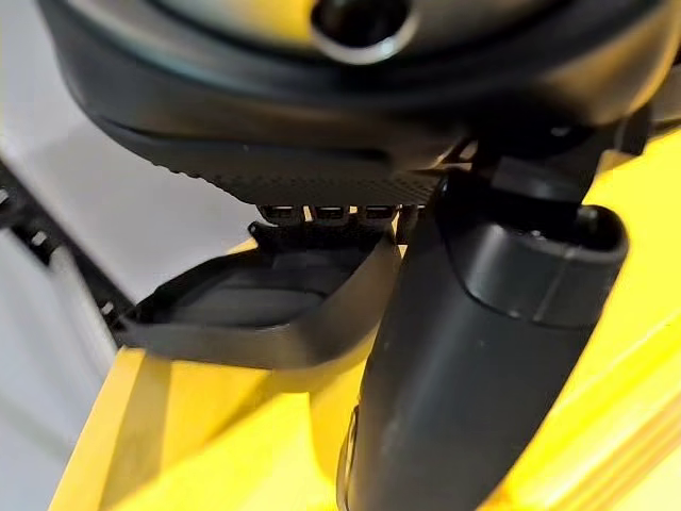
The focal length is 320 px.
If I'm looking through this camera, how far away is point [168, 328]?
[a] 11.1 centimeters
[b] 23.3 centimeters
[a]
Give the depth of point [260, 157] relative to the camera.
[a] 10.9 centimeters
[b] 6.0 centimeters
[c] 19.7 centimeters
[b]
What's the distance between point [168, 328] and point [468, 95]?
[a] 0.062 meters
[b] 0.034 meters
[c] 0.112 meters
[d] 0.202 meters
[c]
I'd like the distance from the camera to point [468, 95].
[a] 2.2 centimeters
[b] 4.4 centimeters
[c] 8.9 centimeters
[b]
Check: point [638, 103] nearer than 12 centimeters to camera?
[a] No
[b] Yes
[b]
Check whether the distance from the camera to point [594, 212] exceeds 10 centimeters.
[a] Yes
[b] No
[b]
